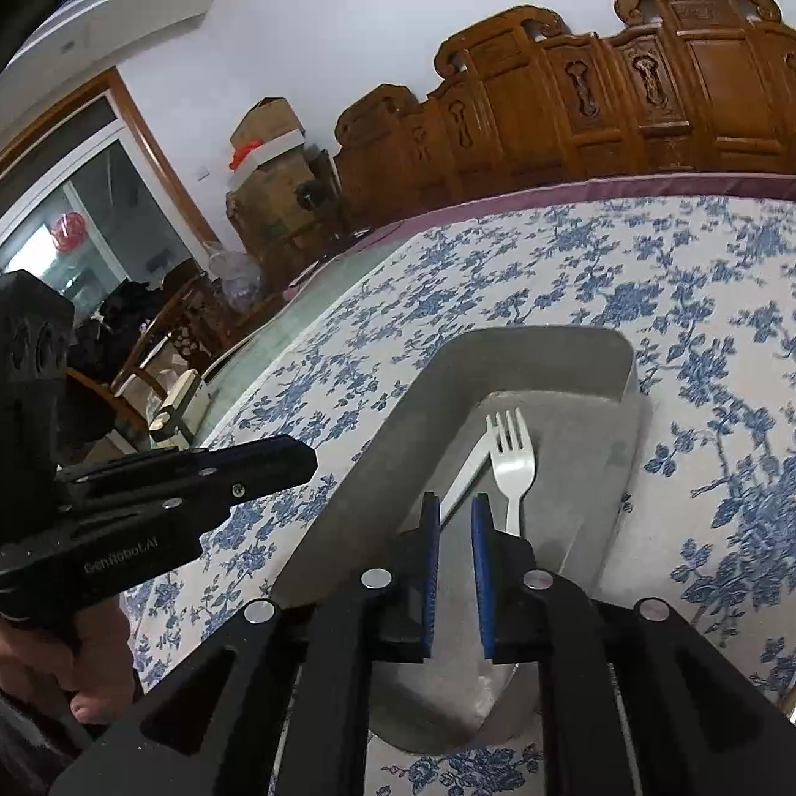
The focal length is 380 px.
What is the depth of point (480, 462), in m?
0.22
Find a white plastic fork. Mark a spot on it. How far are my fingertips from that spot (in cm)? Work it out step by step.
Where the fingertips would meet: pixel (456, 517), depth ≈ 12.9 cm
White plastic fork: pixel (510, 449), depth ≈ 21.2 cm
Forward = object depth - fingertip depth = 21.2 - 12.9 = 8.3 cm
Right of the fingertips ≈ 3.2 cm
Down from the fingertips ≈ -1.6 cm
Total distance = sqrt(forward^2 + right^2 + down^2) = sqrt(8.3^2 + 3.2^2 + (-1.6)^2) = 9.0 cm
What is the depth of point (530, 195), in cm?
100.5
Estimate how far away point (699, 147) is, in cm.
67.2
